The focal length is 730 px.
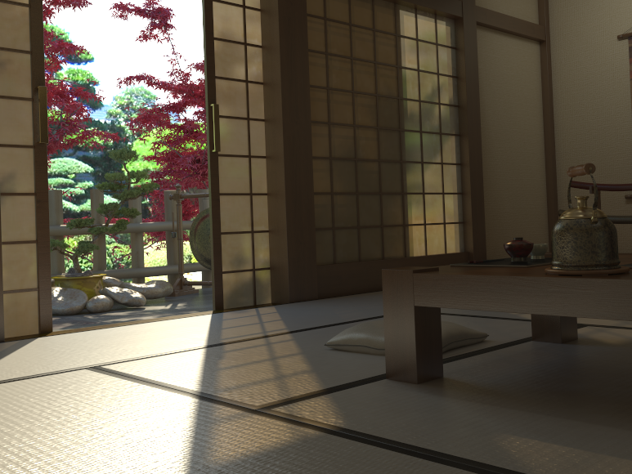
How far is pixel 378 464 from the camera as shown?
1514 mm

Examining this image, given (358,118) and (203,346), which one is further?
(358,118)

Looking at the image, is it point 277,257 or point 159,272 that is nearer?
point 277,257

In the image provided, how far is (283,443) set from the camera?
1693 millimetres

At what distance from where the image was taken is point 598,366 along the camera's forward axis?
2.37m

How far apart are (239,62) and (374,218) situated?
155 cm

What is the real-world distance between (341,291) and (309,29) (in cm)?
185

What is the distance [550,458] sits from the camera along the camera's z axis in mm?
1499

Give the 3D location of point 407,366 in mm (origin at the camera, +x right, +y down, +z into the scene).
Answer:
(284, 401, 2256)

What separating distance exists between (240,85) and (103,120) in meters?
6.38

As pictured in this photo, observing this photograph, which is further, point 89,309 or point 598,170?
point 598,170

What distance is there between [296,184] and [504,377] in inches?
108

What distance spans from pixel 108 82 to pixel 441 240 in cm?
656

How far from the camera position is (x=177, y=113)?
9362mm

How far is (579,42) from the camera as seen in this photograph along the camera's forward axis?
6.82 metres

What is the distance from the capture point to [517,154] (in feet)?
22.1

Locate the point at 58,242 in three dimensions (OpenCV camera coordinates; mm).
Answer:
(-2071, 40, 5897)

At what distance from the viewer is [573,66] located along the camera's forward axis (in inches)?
271

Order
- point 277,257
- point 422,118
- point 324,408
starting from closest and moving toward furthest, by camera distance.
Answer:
point 324,408 < point 277,257 < point 422,118

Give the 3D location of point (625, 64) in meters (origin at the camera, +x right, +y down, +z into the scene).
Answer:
(2.83, -1.57, 6.50)

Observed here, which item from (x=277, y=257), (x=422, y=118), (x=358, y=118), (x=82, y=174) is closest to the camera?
(x=277, y=257)

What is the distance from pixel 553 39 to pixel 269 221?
388 centimetres

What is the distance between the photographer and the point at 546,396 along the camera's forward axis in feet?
6.59
